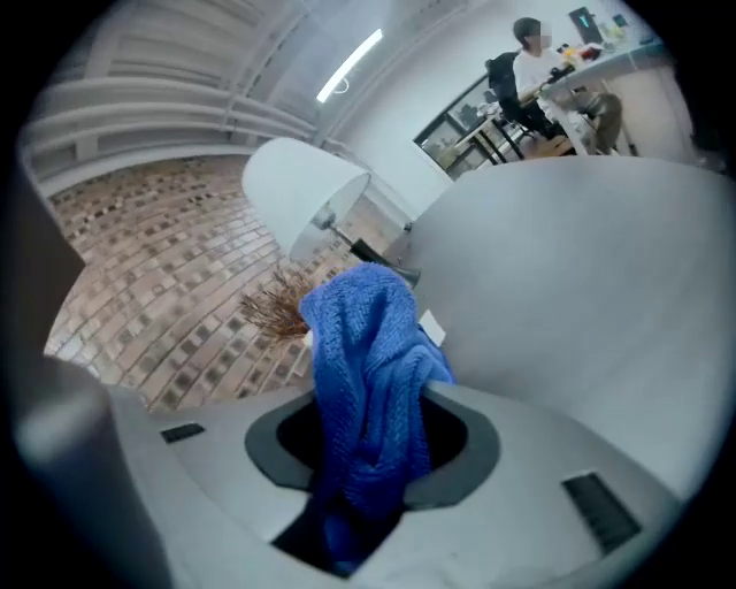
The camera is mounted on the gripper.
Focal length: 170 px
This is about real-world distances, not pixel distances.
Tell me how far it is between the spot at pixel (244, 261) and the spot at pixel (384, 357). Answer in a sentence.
As the crow flies, the spot at pixel (244, 261) to the spot at pixel (384, 357) is 35.1 inches.
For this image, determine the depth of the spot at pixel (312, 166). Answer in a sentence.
The spot at pixel (312, 166) has a depth from the camera of 8.3 inches.
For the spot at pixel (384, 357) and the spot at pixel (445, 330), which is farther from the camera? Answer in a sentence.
Measured from the camera, the farther of the spot at pixel (384, 357) and the spot at pixel (445, 330) is the spot at pixel (445, 330).
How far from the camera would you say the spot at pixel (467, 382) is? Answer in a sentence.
By my estimate, the spot at pixel (467, 382) is 4.7 inches from the camera.
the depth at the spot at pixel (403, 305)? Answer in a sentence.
The picture puts the spot at pixel (403, 305) at a depth of 3.6 inches.
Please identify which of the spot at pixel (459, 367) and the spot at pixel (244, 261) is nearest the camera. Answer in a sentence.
From the camera's viewpoint, the closer of the spot at pixel (459, 367) and the spot at pixel (244, 261) is the spot at pixel (459, 367).
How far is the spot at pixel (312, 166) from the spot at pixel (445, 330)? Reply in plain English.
Straight-line distance, the spot at pixel (312, 166) to the spot at pixel (445, 330): 11.0 inches.
